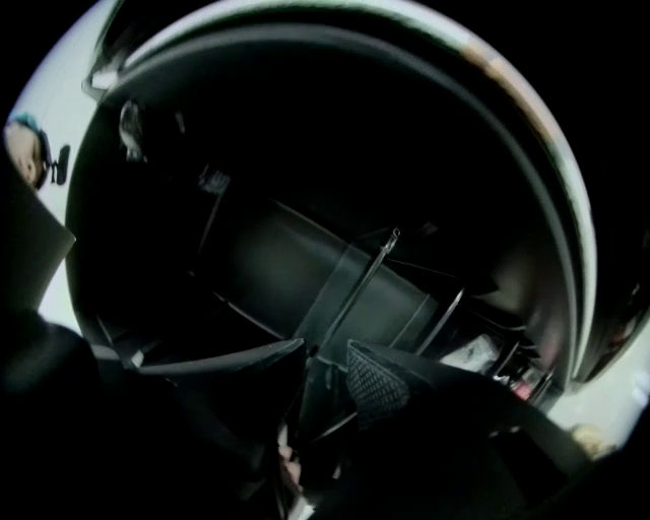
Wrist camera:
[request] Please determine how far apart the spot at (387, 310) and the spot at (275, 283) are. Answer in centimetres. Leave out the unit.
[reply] 26.3
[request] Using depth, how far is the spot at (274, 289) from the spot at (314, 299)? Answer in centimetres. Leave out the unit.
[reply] 9.2
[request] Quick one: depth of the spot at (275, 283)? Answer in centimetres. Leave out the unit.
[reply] 33.2
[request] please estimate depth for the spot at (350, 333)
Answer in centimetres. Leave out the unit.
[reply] 34.2
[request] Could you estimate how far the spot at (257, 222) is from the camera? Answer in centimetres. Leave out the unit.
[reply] 31.5
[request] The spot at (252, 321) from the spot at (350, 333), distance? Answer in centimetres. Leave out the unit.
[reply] 24.0
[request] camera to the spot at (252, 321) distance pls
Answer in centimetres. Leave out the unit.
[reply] 34.1
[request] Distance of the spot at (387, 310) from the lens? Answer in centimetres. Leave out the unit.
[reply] 33.4
